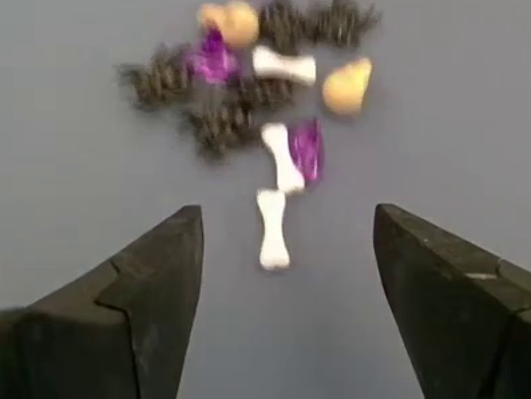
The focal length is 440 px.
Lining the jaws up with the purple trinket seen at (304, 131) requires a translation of one centimetre to the right and one centimetre up.
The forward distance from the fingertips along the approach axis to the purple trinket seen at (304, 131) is five centimetres.
